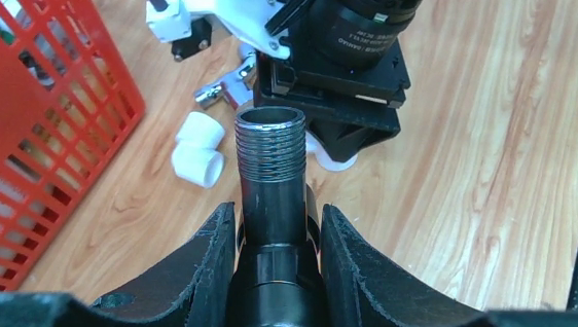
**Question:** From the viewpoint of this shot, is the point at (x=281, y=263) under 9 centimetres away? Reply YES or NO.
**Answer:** NO

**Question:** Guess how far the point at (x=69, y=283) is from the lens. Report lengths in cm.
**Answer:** 38.6 centimetres

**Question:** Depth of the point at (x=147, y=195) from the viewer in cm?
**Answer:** 41.2 centimetres

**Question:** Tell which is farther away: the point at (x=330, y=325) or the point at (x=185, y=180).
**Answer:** the point at (x=185, y=180)

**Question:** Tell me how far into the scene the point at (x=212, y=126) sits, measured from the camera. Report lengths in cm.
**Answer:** 39.7 centimetres

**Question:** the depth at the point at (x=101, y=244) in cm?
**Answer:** 39.8 centimetres

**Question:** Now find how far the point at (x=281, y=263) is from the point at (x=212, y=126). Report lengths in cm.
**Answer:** 29.3 centimetres

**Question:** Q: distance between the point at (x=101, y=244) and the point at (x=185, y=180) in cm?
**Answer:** 9.4 centimetres

